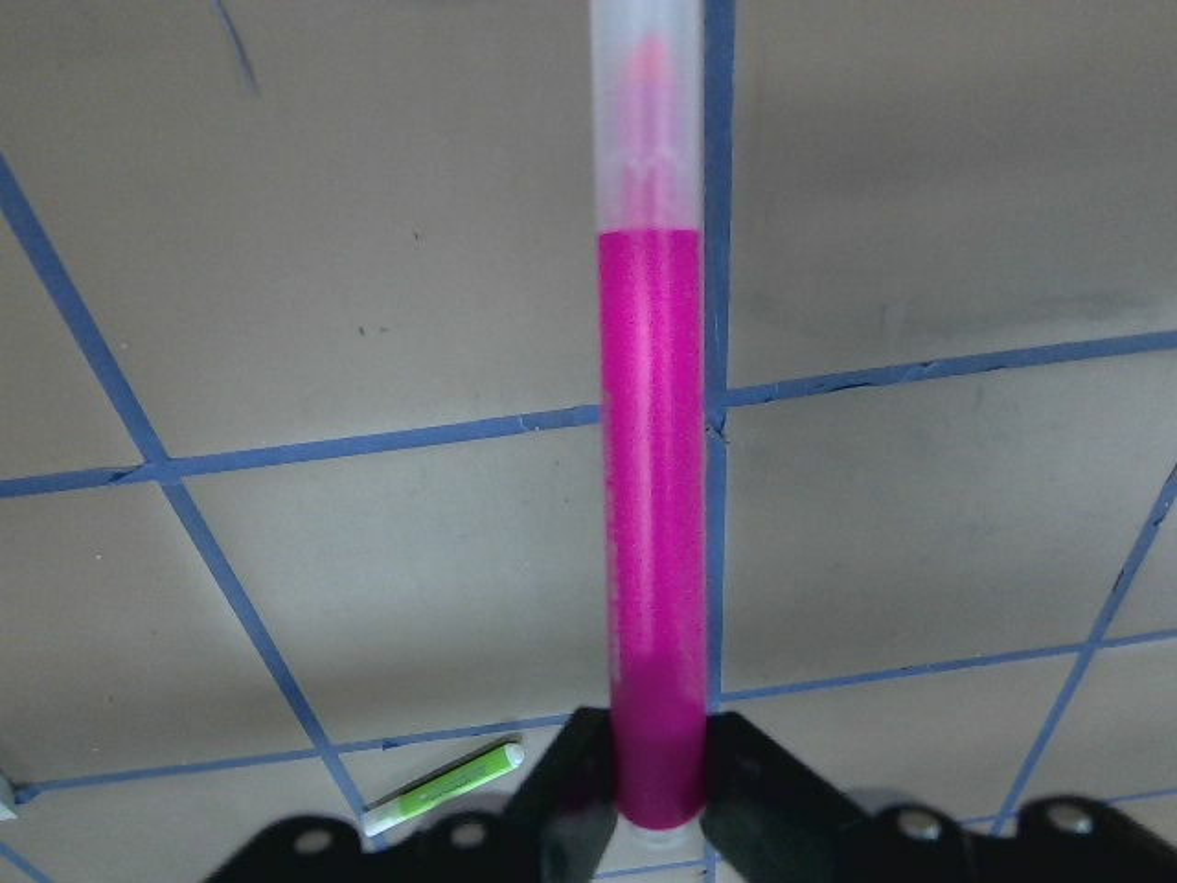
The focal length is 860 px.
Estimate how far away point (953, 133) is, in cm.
30.2
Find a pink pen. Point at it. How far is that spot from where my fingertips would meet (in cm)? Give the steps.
Where the fingertips would meet: at (655, 749), depth ≈ 16.0 cm
Pink pen: at (648, 41), depth ≈ 11.9 cm
Forward = object depth - fingertip depth = 11.9 - 16.0 = -4.1 cm
Right of the fingertips ≈ -0.4 cm
Down from the fingertips ≈ -11.3 cm
Total distance = √(forward² + right² + down²) = √((-4.1)² + (-0.4)² + (-11.3)²) = 12.0 cm
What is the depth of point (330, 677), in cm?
47.8
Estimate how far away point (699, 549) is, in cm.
13.5
